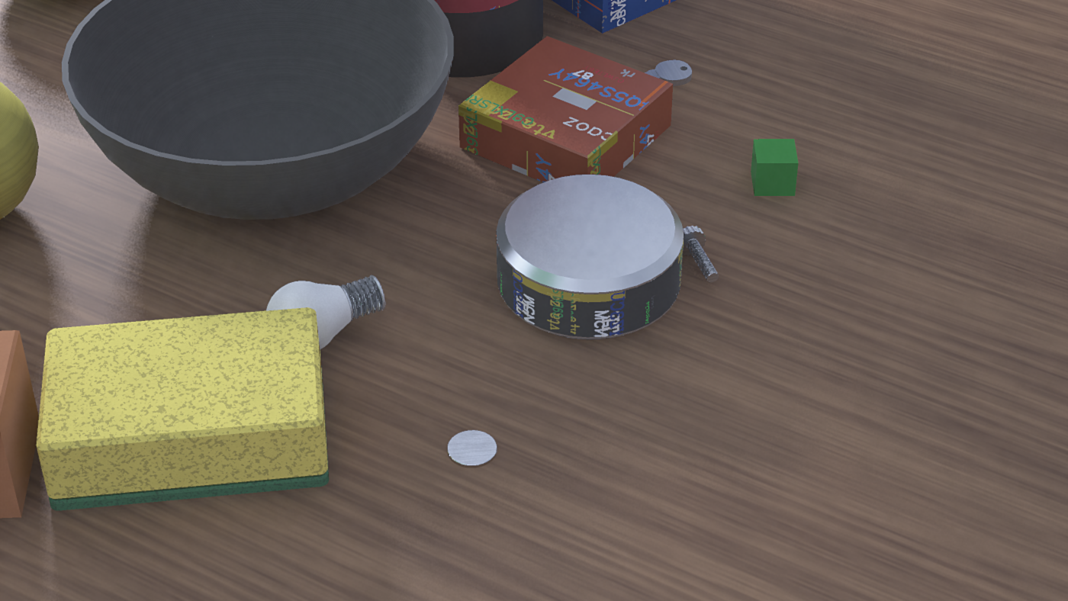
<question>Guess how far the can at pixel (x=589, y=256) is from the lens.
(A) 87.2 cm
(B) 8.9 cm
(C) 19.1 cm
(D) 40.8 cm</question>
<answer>(A)</answer>
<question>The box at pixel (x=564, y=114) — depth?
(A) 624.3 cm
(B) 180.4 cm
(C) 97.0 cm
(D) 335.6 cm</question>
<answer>(C)</answer>
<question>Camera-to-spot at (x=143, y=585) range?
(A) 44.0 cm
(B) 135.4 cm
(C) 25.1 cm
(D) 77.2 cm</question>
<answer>(D)</answer>
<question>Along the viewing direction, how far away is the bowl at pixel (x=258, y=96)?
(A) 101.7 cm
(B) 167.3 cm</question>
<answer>(A)</answer>
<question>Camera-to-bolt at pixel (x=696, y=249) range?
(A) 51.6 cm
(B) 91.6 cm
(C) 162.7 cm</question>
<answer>(B)</answer>
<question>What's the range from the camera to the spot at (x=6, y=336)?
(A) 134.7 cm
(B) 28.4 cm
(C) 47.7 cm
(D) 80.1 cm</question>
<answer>(D)</answer>
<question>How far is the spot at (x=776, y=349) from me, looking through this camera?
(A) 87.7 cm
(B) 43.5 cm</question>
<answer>(A)</answer>
